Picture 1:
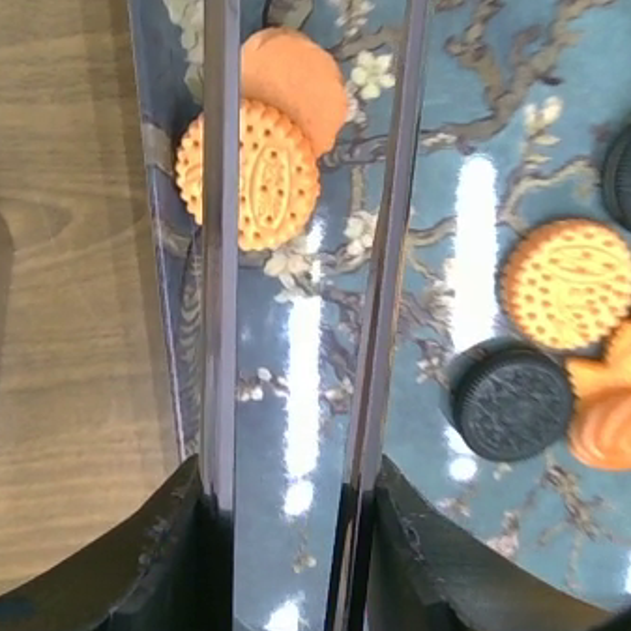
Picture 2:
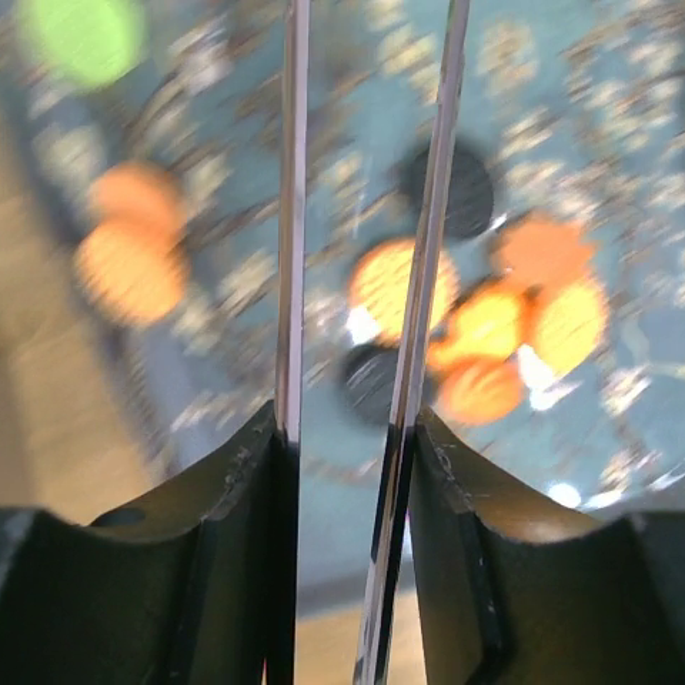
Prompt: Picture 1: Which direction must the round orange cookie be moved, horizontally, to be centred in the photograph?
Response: left

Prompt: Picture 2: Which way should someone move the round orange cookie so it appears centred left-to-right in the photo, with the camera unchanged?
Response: right

